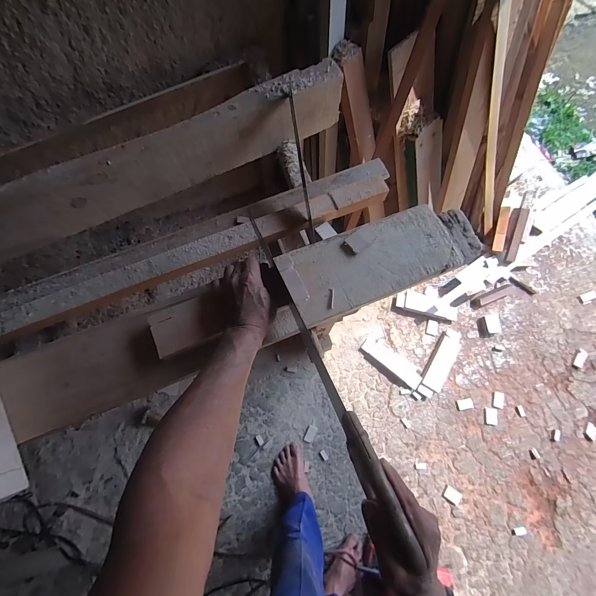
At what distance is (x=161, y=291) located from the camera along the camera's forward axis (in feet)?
3.826

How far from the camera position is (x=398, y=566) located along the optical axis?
320 mm

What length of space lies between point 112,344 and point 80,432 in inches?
32.72

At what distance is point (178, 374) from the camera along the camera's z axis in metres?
0.514

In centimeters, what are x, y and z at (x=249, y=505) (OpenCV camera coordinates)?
(-16.5, 70.8, 104.5)

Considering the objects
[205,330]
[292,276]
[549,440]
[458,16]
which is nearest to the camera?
[205,330]

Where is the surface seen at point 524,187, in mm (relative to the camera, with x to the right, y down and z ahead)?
(1035, -507, 1398)

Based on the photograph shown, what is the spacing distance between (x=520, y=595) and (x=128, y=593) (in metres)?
1.364

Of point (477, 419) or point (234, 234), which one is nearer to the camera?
point (234, 234)

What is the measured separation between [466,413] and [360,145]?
1011mm

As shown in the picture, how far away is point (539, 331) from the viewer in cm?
121.6

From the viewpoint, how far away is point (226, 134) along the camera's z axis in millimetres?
648

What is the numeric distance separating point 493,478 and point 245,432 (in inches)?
35.19

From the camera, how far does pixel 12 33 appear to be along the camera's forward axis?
0.589m

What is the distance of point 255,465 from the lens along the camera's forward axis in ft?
3.533

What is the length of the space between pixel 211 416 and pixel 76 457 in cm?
108.9

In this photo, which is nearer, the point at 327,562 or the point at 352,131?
the point at 352,131

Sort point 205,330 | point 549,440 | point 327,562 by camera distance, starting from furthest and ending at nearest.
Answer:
1. point 549,440
2. point 327,562
3. point 205,330

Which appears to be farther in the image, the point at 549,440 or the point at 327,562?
the point at 549,440

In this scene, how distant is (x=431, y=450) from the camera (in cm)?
110.5

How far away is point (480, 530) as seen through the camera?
103.1 cm

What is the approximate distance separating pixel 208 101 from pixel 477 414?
1.384m

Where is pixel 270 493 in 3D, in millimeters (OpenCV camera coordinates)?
(-96, 676, 1054)
